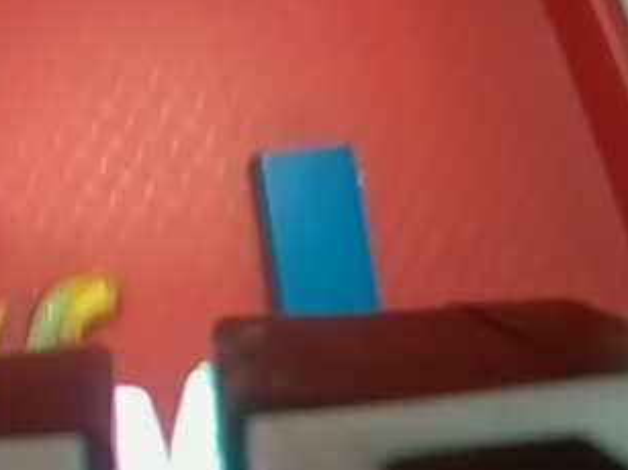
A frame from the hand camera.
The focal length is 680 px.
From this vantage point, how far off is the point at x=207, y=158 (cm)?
21.5
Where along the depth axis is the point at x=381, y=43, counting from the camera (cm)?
23.0
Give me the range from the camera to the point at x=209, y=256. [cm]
21.3
